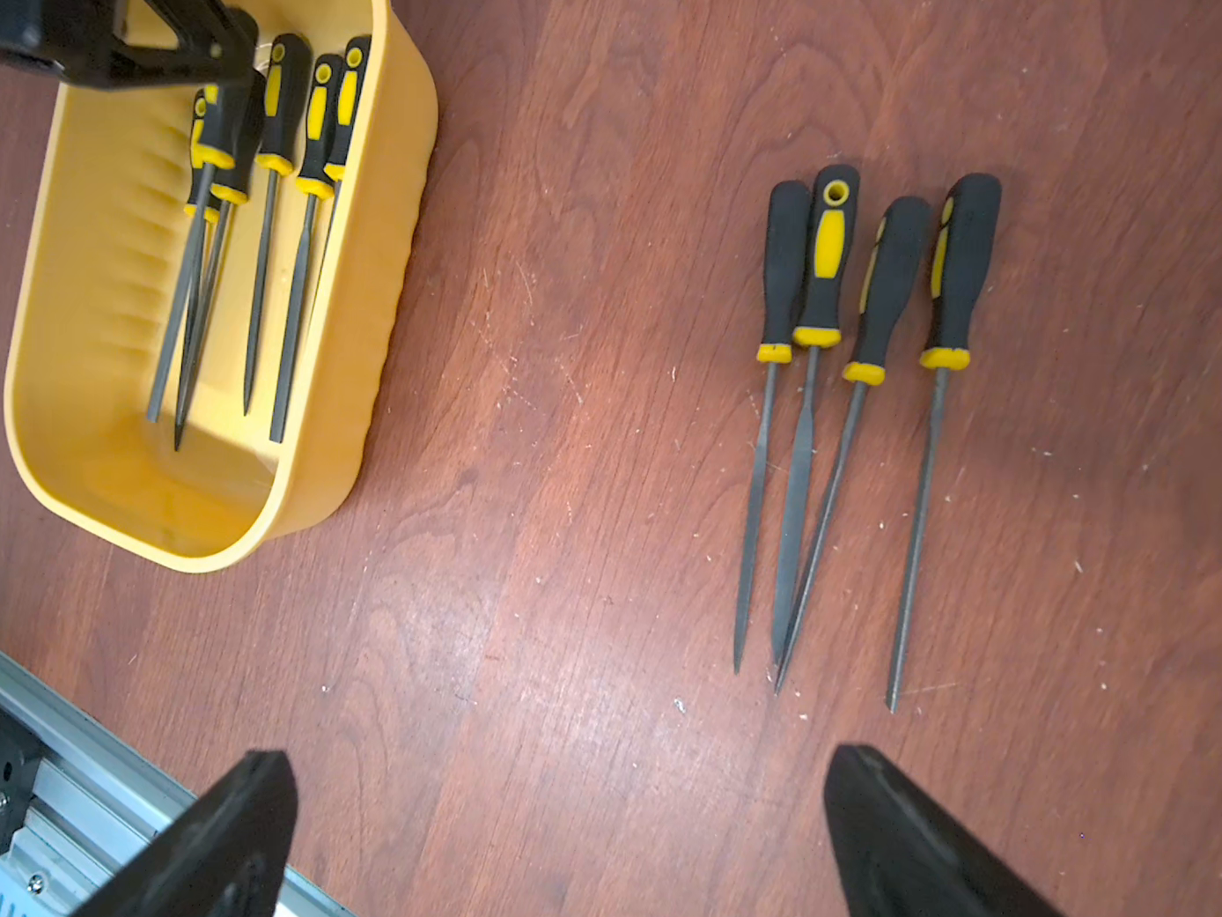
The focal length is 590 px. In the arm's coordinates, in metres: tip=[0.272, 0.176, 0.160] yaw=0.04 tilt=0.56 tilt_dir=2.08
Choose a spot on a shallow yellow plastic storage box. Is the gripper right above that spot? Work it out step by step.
Shallow yellow plastic storage box: pixel (189, 507)
Spot straight below the gripper: (671, 595)
Offset right in the image ≈ -0.227 m
Offset up in the image ≈ 0.030 m
Image right, in the arm's axes = (cos(yaw), sin(yaw)) = (cos(0.04), sin(0.04)) = (0.999, 0.040)
Image up, in the arm's axes = (-sin(yaw), cos(yaw)) = (-0.040, 0.999)
Move = offset right × image right + offset up × image up = -0.227 × (0.999, 0.040) + 0.030 × (-0.040, 0.999) = (-0.228, 0.021) m
Goal = tip + move = (0.272, 0.176) + (-0.228, 0.021) = (0.044, 0.197) m
Length of the move = √((-0.228)² + 0.021²) = 0.229 m
Lined up (within 0.02 m)? 0.229 ≥ 0.02, so no
